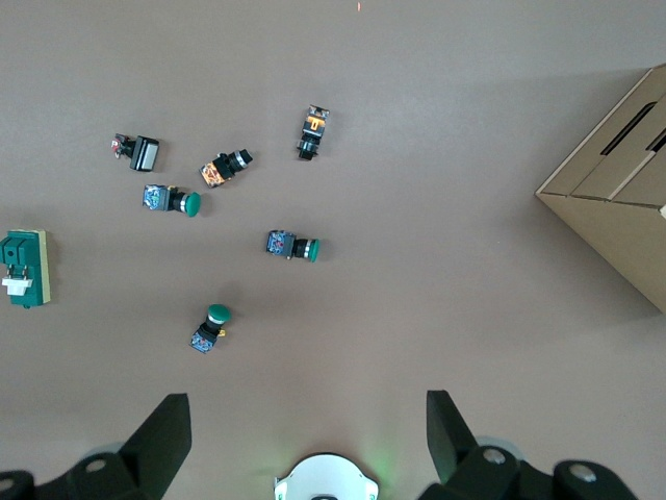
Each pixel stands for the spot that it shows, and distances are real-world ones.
Straight-line distance, the point at (380, 186) to the point at (155, 84): 37 cm.
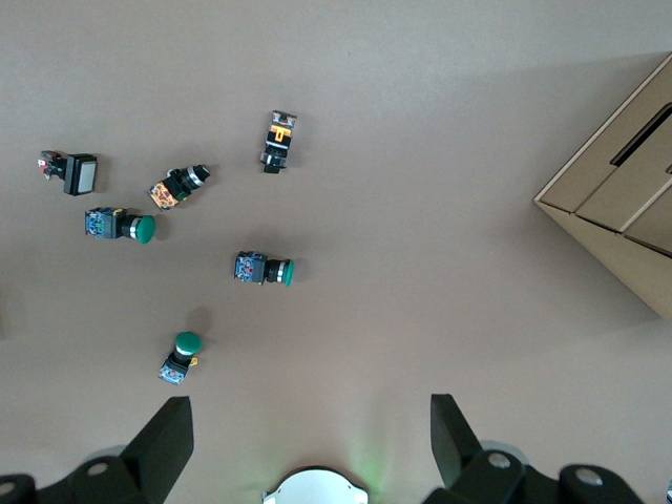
Straight-line distance, the point at (189, 330) to the point at (350, 213): 30 cm.
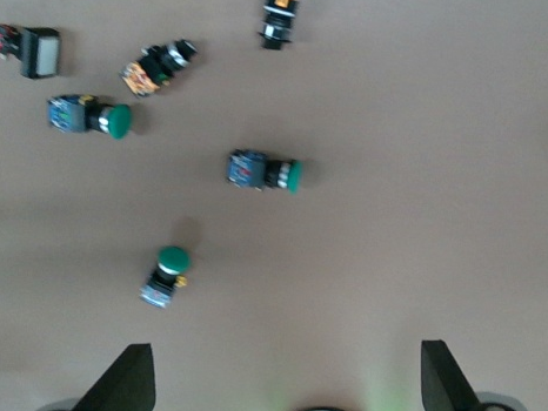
Straight-line distance, the point at (67, 336) to the point at (391, 68): 57 cm.
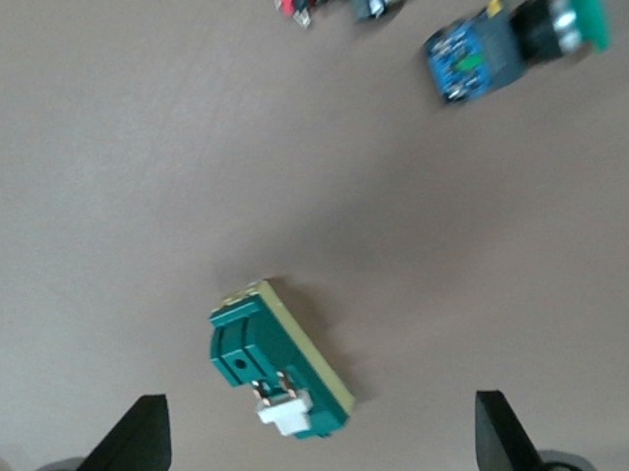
Straight-line distance, the point at (228, 180) to the point at (286, 271): 7 cm.
